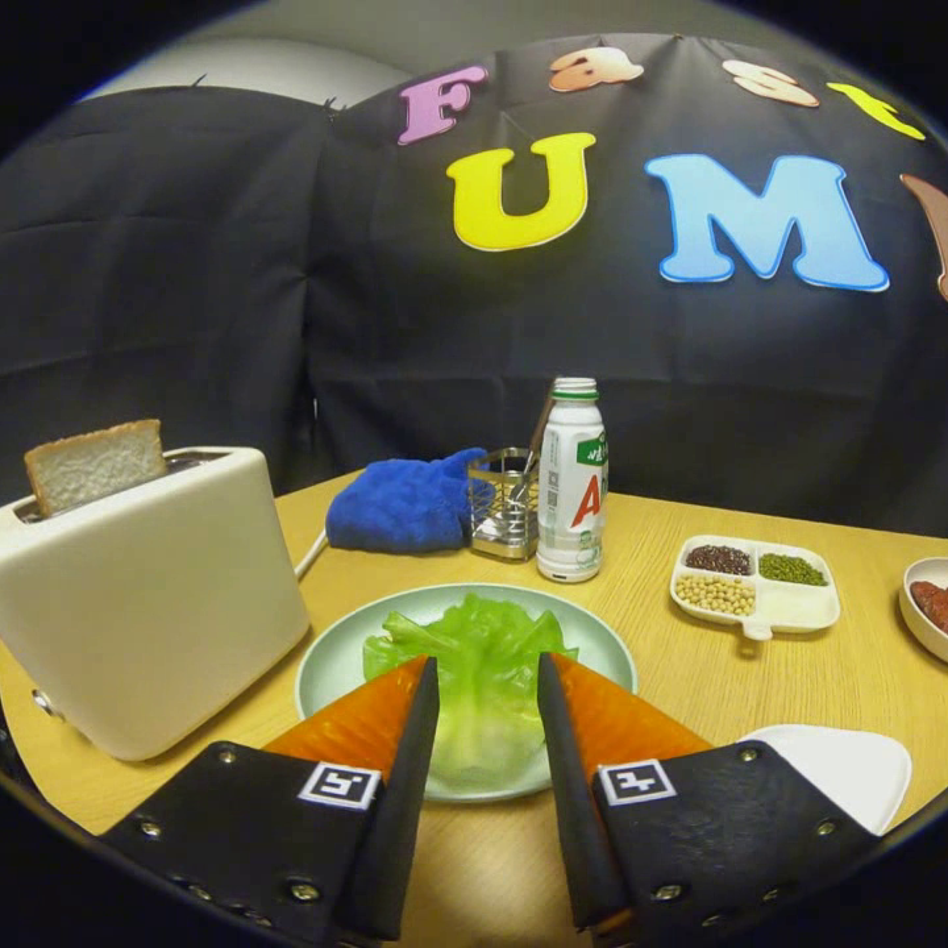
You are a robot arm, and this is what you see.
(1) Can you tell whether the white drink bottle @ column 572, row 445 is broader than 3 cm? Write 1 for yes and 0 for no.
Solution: 1
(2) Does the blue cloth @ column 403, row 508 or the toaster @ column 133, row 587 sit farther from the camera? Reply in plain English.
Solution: Between the blue cloth @ column 403, row 508 and the toaster @ column 133, row 587, the one lying at greater depth is the blue cloth.
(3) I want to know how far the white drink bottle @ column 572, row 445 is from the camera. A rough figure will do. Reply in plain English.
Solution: From the viewpoint of this photo, the white drink bottle @ column 572, row 445 is 35 cm away.
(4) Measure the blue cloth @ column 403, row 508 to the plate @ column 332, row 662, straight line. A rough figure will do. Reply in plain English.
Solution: Straight-line distance, the blue cloth @ column 403, row 508 to the plate @ column 332, row 662: 24 cm.
